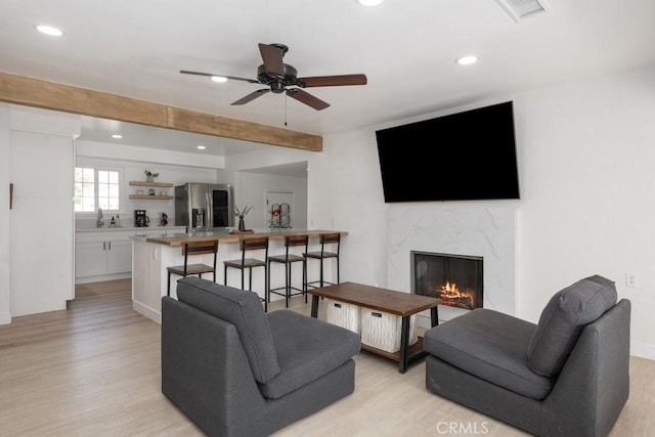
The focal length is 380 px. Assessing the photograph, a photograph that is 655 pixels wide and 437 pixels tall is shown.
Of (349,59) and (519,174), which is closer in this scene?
(349,59)

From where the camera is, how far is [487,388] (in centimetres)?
237

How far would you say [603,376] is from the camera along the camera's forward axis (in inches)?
79.7

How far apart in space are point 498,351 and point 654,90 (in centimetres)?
266

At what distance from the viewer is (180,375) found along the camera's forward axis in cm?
239

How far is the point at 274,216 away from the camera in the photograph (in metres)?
8.73

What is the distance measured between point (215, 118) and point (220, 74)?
1432 mm

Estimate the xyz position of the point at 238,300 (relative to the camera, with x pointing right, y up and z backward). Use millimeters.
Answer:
(-484, -448, -2066)

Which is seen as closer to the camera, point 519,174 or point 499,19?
point 499,19

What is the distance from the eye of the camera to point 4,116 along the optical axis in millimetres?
4250

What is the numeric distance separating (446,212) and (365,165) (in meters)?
1.51

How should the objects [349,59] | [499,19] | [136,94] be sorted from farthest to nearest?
[136,94]
[349,59]
[499,19]

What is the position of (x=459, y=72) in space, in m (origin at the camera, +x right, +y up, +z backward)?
(1.16, 1.29, -3.33)

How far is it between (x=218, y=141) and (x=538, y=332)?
19.1ft

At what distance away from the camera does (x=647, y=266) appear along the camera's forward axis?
128 inches

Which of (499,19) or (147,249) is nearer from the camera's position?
(499,19)

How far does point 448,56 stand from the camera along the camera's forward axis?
2986mm

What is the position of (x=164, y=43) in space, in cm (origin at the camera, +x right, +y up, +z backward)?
(-118, 126, -272)

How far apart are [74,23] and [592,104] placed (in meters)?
4.23

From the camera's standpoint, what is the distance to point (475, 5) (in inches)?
88.2

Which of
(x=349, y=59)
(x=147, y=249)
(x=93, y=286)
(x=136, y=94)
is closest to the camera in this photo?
(x=349, y=59)

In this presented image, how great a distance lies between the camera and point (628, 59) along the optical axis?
3.08 m

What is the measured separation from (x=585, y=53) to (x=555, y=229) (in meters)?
1.63
